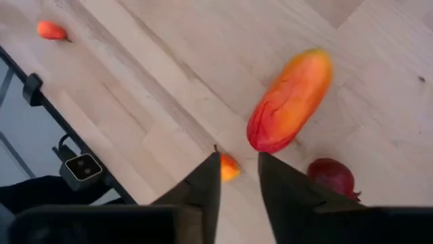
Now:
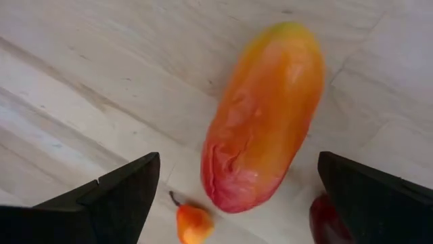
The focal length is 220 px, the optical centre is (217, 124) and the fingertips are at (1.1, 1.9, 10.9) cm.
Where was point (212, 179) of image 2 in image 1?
[258, 122]
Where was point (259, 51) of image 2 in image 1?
[300, 60]
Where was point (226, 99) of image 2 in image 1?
[278, 80]
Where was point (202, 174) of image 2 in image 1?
[250, 123]
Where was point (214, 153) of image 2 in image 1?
[265, 106]
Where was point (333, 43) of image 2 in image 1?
[341, 70]
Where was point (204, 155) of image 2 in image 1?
[257, 108]
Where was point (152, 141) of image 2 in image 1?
[216, 106]
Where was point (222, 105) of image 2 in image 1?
[274, 83]
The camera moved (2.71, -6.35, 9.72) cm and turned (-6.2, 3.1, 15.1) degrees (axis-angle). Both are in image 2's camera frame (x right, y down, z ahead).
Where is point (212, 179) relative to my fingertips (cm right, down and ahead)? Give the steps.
Same point in image 1: (258, 122)
Lens distortion: small
Corrected for the turn = (258, 122) rotated by (6.2, -3.1, -15.1) degrees = (241, 89)
Parallax in y = 89 - 179 = -90 px
Pixels from centre = 89 - 124 = -35 px
Depth = (focal length · move down - pixels from centre · move ahead) / parallax = (220 · (-6.35) - (-35) · 9.72) / (-90) = (-1397 - (-340.2)) / (-90) = -1056.8 / (-90) = 11.7 cm
Right of the camera = (x - centre x) · depth / focal length = (212 - 217) · 11.7 / 220 = -0.3 cm
Down from the camera = (y - centre y) · depth / focal length = (179 - 124) · 11.7 / 220 = 2.9 cm
Offset = (right, down, depth) - fingertips = (-0.3, 2.9, 11.7) - (1.1, 1.9, 10.9) = (-1.4, 1.0, 0.8) cm
Between the fingers? maybe
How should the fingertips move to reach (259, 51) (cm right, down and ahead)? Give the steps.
Same point in image 1: (300, 60)
Lens distortion: small
Corrected for the turn = (300, 60) rotated by (6.2, -3.1, -15.1) degrees = (267, 16)
Parallax in y = 16 - 51 = -35 px
Pixels from centre = 16 - 124 = -108 px
Depth = (focal length · move down - pixels from centre · move ahead) / parallax = (220 · (-6.35) - (-108) · 9.72) / (-35) = (-1397 - (-1049.76)) / (-35) = -347.24 / (-35) = 9.9 cm
Right of the camera = (x - centre x) · depth / focal length = (259 - 217) · 9.9 / 220 = 1.9 cm
Down from the camera = (y - centre y) · depth / focal length = (51 - 124) · 9.9 / 220 = -3.3 cm
Offset = (right, down, depth) - fingertips = (1.9, -3.3, 9.9) - (1.1, 1.9, 10.9) = (0.8, -5.2, -1.0) cm
Between the fingers? no
